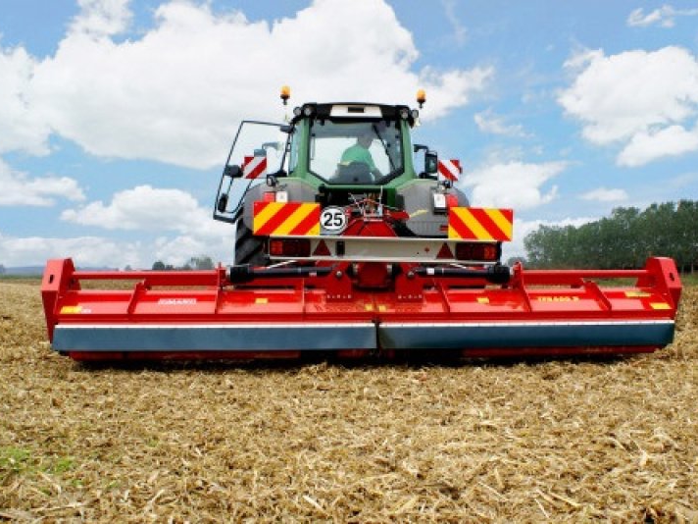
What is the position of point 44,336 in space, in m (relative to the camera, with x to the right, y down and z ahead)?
(-3.49, 0.85, 7.43)

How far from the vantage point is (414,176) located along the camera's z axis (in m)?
6.88

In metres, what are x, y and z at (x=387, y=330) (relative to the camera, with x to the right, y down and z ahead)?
(0.31, 0.54, 5.04)

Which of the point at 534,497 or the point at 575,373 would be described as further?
the point at 575,373

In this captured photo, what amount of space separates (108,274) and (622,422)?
3.99 metres

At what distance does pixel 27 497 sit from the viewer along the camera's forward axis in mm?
2528

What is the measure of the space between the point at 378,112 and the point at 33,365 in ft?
13.5

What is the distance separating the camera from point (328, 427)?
11.2ft

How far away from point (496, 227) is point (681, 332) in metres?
4.12

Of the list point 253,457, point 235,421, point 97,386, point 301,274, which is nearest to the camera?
point 253,457

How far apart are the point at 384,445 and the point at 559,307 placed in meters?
2.84

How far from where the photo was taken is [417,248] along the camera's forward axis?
5125 millimetres

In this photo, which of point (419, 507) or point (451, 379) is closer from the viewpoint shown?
point (419, 507)

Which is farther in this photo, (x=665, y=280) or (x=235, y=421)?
(x=665, y=280)

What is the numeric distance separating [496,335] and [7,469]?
3546mm

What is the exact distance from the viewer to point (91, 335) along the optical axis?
16.6ft

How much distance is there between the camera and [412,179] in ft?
22.4

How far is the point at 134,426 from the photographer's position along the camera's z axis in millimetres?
3465

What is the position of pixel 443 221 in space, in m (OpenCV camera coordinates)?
(0.92, -0.39, 6.18)

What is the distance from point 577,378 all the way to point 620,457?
184 cm

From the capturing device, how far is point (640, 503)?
95.4 inches

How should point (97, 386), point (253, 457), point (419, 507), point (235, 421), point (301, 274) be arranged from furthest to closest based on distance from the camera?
point (301, 274), point (97, 386), point (235, 421), point (253, 457), point (419, 507)

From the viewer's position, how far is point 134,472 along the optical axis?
2.74 meters
